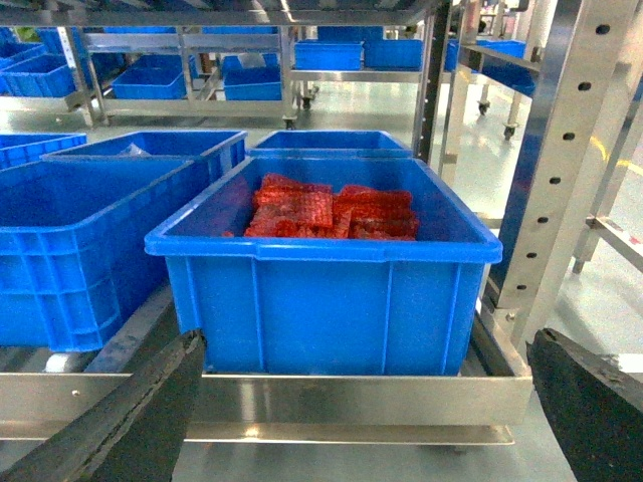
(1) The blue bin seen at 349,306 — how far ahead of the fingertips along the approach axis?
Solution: 0.255 m.
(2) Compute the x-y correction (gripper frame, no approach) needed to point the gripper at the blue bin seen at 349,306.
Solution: Right: 0.007 m, down: 0.190 m.
